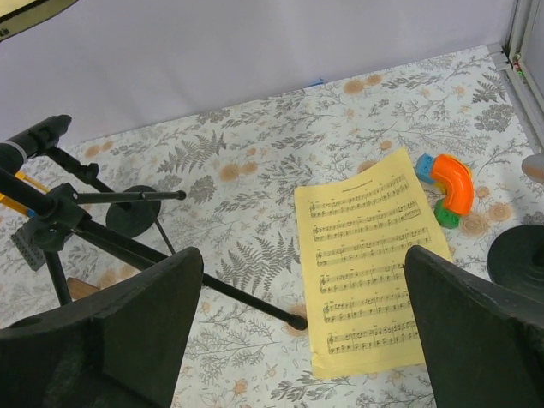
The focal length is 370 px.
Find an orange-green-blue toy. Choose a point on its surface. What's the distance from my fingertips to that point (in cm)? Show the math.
Where the fingertips would meet: at (303, 252), depth ≈ 14.9 cm
Orange-green-blue toy: at (441, 171), depth ≈ 51.2 cm
Ahead = object depth - fingertip depth = 51.2 - 14.9 = 36.3 cm
Right of the fingertips ≈ 19.0 cm
Down from the fingertips ≈ -6.6 cm
Distance = sqrt(ahead^2 + right^2 + down^2) = sqrt(36.3^2 + 19.0^2 + (-6.6)^2) = 41.5 cm
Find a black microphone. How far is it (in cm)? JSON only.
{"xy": [9, 153], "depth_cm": 45.1}
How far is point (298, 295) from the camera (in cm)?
54.2
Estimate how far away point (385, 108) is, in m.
0.673
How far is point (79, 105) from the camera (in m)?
0.789
